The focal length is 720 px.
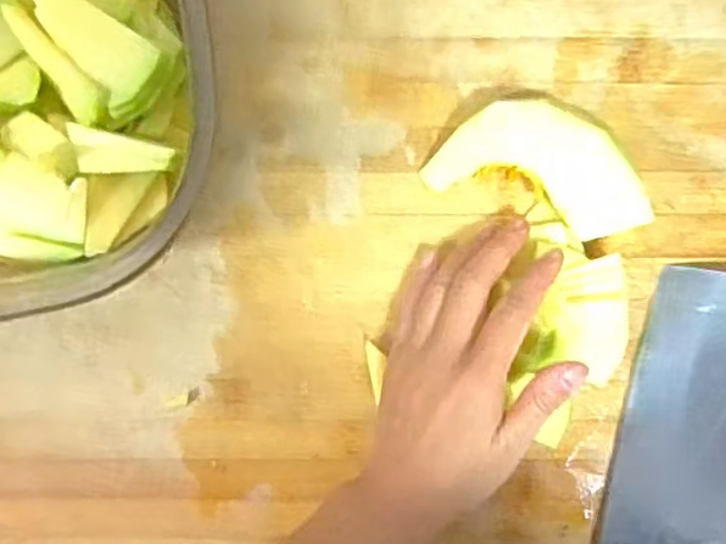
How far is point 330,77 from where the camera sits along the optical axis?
1.281ft

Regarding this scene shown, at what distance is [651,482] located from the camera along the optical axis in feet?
1.155

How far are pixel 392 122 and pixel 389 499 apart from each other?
0.193 metres

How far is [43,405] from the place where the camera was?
40.7 cm

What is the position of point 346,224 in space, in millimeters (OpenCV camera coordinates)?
(-7, -23, 390)

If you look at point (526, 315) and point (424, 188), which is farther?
point (424, 188)

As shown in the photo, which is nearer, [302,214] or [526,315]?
[526,315]

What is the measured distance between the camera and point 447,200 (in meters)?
0.375

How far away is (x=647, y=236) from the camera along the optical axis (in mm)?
367

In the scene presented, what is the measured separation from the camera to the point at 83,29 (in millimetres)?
338

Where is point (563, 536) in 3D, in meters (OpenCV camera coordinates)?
(0.111, 0.147, 0.371)

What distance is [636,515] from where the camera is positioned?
1.157 ft

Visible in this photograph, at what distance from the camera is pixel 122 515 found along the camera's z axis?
406 millimetres

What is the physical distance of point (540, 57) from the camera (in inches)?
14.82

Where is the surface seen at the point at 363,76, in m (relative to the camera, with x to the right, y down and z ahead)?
(0.003, -0.099, 0.389)

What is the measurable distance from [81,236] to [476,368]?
19.2 centimetres

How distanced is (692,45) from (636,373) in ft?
0.559

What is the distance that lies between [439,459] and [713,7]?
26.7cm

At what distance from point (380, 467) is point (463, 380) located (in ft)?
0.194

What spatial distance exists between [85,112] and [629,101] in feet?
0.855

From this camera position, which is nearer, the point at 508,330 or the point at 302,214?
the point at 508,330
